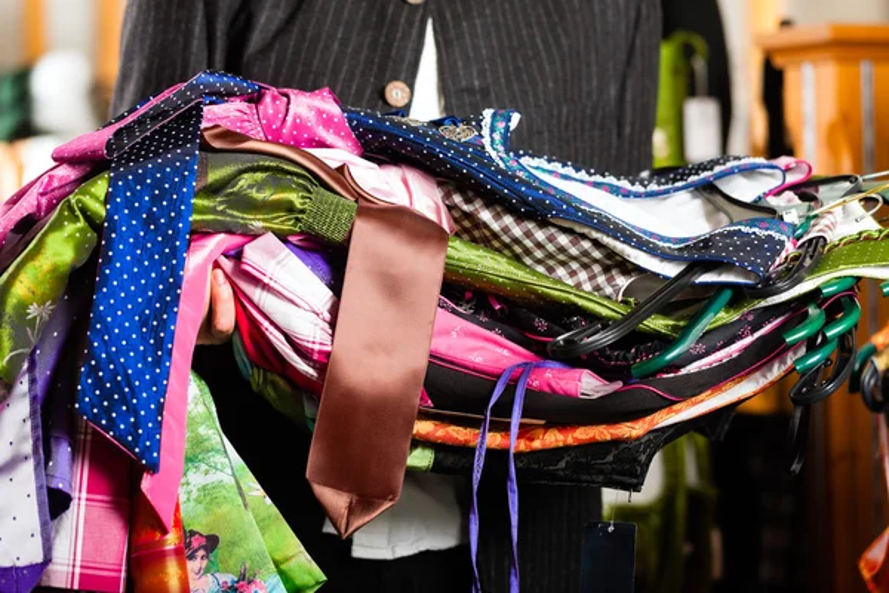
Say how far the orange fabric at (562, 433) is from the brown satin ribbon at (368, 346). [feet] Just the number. 0.6
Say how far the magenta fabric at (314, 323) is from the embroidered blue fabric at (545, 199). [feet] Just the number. 0.6
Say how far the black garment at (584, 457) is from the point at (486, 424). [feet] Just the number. 0.3
